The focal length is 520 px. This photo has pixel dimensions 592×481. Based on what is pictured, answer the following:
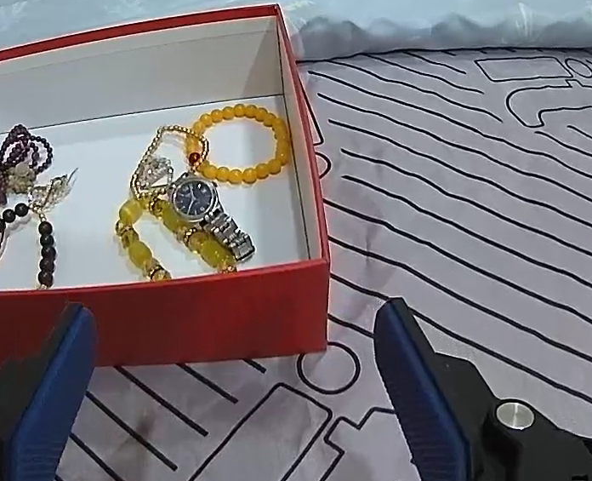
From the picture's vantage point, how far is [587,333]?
0.708 ft

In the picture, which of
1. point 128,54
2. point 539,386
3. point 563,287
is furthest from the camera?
point 128,54

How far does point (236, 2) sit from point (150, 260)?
0.678ft

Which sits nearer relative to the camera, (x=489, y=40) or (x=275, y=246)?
(x=275, y=246)

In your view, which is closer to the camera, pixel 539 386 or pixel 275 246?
pixel 539 386

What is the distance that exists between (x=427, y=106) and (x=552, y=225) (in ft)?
0.36

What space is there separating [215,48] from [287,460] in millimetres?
230

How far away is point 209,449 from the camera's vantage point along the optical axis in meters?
0.20

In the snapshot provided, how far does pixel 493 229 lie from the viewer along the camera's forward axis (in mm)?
255

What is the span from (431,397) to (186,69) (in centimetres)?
27.2

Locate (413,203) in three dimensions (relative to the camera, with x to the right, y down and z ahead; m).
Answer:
(0.061, -0.018, 0.267)

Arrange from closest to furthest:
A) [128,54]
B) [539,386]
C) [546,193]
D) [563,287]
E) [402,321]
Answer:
[402,321]
[539,386]
[563,287]
[546,193]
[128,54]

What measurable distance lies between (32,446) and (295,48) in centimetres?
30.9

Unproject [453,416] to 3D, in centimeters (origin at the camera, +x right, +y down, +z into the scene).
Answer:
(2.6, 2.9, 8.2)

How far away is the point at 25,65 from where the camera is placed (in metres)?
0.29

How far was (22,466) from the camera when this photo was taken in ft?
0.23

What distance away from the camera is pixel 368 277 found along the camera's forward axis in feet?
0.80

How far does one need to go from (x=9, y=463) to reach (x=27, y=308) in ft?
0.40

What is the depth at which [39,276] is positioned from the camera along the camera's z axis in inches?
9.55

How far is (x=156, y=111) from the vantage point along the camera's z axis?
1.068ft

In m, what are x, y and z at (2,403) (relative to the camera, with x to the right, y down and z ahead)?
(-0.049, 0.029, 0.077)

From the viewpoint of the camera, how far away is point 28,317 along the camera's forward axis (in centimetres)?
18.0

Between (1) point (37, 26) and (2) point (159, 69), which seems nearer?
(2) point (159, 69)
